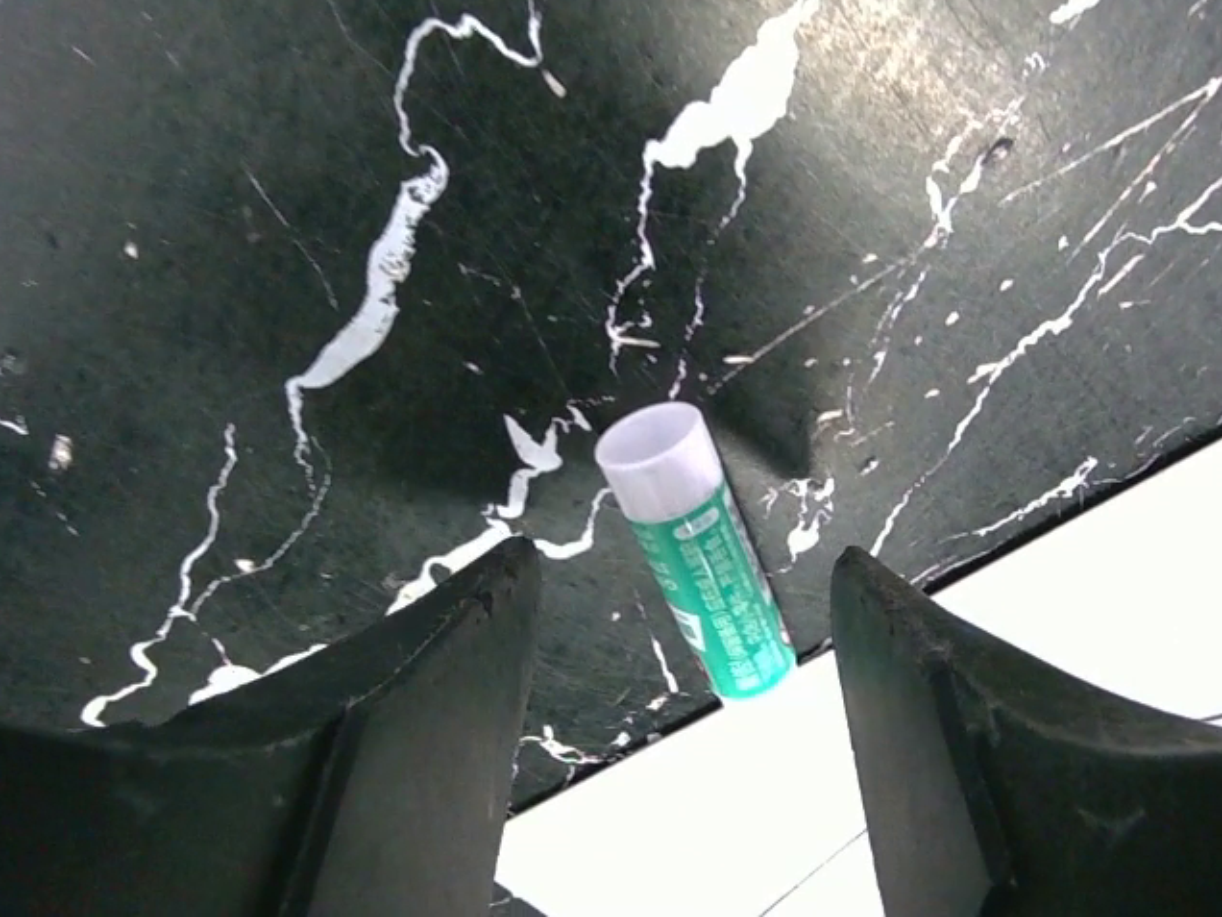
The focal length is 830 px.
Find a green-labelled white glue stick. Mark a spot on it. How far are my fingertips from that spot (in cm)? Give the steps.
Where the fingertips would meet: pixel (680, 562), depth ≈ 14.9 cm
Green-labelled white glue stick: pixel (656, 446), depth ≈ 14.1 cm
Ahead = object depth - fingertip depth = 14.1 - 14.9 = -0.8 cm
Right of the fingertips ≈ -0.4 cm
Down from the fingertips ≈ -2.0 cm
Total distance = √(ahead² + right² + down²) = √((-0.8)² + (-0.4)² + (-2.0)²) = 2.2 cm
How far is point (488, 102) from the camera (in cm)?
12.5
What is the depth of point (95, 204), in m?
0.128
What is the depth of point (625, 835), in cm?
21.5
